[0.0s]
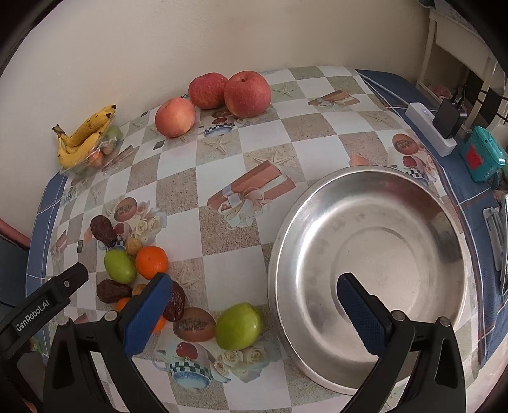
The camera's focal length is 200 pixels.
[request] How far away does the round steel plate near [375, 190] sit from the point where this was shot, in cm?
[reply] 19.1
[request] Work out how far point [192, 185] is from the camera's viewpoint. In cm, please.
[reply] 24.5
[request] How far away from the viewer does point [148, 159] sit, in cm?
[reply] 28.8
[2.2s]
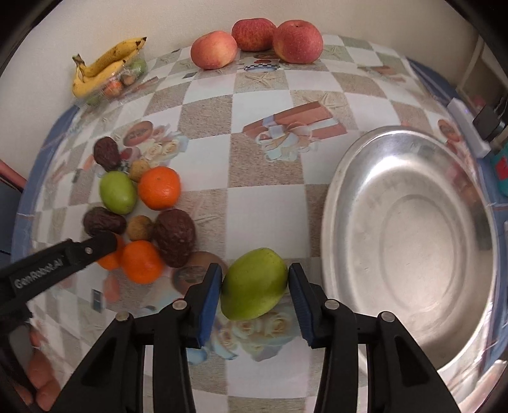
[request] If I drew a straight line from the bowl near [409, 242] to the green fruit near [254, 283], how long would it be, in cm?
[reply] 14.4
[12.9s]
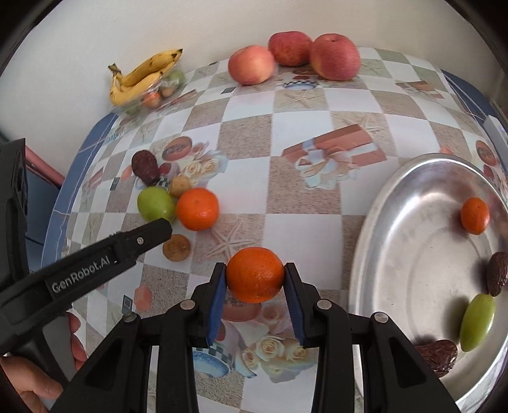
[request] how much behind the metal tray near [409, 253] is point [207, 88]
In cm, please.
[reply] 16.9
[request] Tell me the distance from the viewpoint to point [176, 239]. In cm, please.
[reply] 16.7
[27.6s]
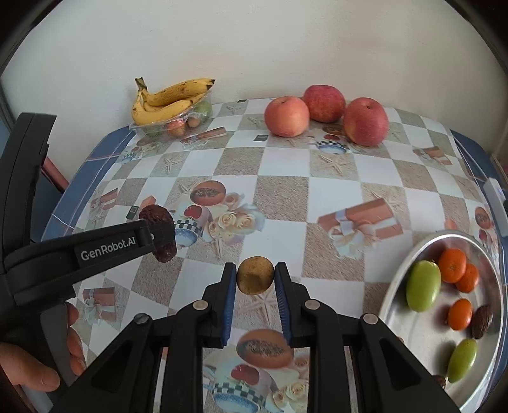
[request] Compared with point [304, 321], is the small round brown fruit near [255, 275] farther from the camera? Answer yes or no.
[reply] yes
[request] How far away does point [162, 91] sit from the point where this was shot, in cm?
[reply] 31.9
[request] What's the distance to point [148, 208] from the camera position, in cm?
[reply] 16.5
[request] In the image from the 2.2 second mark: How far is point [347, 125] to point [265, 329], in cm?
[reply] 20.4
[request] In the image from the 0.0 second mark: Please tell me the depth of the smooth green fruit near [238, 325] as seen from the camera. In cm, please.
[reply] 14.4
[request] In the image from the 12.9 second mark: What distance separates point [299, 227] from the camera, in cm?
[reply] 15.8
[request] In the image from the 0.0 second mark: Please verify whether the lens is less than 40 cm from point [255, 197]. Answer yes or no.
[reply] yes
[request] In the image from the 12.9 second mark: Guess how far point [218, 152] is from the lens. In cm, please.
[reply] 21.3
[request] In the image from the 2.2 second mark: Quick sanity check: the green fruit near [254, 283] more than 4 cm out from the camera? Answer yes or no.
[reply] yes
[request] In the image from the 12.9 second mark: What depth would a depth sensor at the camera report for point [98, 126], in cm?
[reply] 46.6
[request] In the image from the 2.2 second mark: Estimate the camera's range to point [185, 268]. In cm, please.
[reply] 15.1
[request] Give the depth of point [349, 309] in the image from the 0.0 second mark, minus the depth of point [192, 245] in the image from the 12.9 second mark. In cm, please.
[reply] -9.3
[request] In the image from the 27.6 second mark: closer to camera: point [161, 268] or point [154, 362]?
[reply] point [154, 362]
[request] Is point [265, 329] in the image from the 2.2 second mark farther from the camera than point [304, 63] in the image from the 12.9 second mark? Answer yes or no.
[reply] no
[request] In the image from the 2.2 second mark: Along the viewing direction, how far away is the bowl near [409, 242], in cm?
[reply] 13.3
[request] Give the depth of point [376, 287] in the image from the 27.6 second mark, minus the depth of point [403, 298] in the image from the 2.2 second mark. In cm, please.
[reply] 3.8
